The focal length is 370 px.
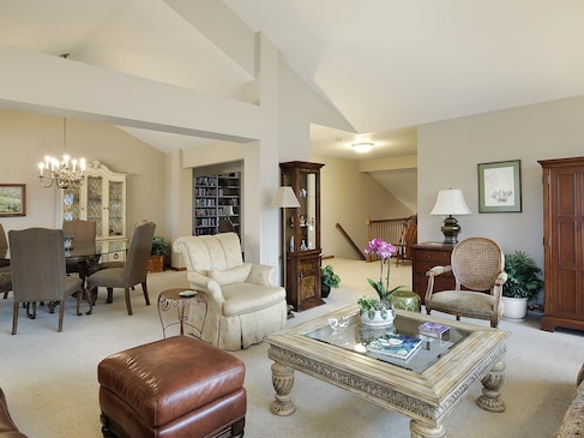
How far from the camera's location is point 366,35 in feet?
13.5

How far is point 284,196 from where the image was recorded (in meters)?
4.46

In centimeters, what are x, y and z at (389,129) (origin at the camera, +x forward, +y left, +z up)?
(569, -152, 140)

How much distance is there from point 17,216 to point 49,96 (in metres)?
4.20

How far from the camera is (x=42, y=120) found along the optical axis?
6470 millimetres

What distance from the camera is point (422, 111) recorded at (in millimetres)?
5073

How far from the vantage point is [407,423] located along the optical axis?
2.23 meters

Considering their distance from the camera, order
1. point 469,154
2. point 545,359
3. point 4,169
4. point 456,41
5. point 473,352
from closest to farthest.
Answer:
point 473,352, point 545,359, point 456,41, point 469,154, point 4,169

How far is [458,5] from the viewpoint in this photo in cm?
346

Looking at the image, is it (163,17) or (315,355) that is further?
(163,17)

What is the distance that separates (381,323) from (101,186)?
6305mm

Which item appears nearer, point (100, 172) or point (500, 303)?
point (500, 303)

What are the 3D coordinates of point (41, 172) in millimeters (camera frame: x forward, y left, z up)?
(6306, 4235, 797)

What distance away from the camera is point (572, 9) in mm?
3150

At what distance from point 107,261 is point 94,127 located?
2.63 metres

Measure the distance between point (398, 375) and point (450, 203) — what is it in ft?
10.6

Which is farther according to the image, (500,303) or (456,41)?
(456,41)

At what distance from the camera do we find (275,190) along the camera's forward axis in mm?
4825

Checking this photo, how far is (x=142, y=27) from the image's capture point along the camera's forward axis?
4443 mm

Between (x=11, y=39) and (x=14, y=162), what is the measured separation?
296cm

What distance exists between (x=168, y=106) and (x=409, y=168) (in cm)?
616

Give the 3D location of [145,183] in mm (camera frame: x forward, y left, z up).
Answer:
(7762, 3054, 759)

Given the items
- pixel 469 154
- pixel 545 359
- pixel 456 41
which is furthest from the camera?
pixel 469 154
